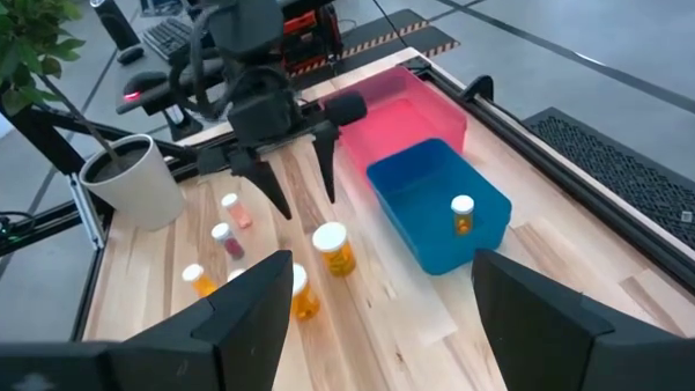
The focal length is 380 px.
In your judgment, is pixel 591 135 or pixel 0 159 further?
pixel 0 159

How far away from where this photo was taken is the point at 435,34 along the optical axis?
2990 mm

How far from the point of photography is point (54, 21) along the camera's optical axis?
514 mm

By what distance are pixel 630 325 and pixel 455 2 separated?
12.688ft

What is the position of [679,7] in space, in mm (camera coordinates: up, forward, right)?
(1192, 2371, 2103)

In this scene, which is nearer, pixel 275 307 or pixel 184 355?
pixel 184 355

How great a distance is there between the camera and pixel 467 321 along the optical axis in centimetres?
42.8

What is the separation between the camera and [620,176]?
2.728ft

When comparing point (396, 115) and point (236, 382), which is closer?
point (236, 382)

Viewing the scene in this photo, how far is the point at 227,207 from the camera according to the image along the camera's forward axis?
0.628 meters

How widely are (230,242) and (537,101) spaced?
1.998 metres

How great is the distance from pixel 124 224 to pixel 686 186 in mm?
1166

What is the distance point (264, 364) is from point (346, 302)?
41.5cm

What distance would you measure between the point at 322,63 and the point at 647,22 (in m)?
2.112

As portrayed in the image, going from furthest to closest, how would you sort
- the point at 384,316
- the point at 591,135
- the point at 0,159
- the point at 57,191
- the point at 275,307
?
1. the point at 0,159
2. the point at 57,191
3. the point at 591,135
4. the point at 384,316
5. the point at 275,307

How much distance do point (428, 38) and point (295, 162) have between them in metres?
2.588

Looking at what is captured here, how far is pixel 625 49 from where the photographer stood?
7.184 ft

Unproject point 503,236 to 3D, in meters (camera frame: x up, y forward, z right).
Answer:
(-0.051, 0.466, 0.194)

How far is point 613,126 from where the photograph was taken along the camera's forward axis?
1.758m

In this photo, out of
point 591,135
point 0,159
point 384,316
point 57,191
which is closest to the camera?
point 384,316

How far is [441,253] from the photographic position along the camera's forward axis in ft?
1.462

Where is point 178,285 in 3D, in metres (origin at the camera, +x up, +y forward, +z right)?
(-0.146, 0.603, -0.276)

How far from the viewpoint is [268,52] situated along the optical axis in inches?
12.87
